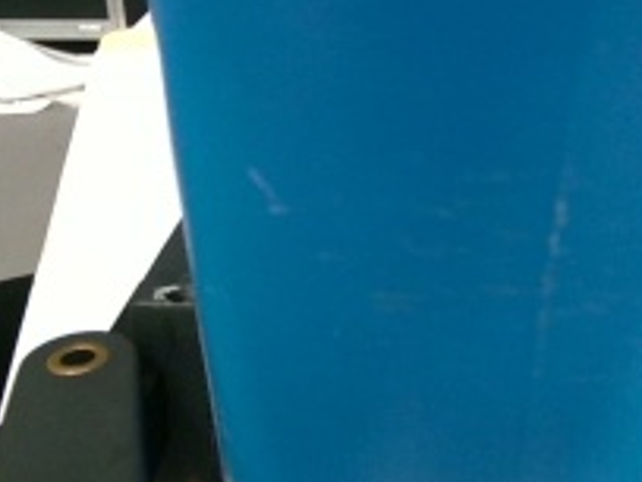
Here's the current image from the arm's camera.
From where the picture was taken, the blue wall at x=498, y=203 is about 4.5 centimeters away.
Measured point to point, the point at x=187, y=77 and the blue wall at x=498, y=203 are 2.4 centimeters apart.
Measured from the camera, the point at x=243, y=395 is 6.3 centimeters away.
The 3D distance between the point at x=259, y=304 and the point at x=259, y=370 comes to 0.7 centimeters.
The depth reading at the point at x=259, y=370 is 5.9 centimeters.
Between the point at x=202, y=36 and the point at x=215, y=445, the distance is 5.3 centimeters.
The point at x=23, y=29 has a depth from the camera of 188.1 centimeters.
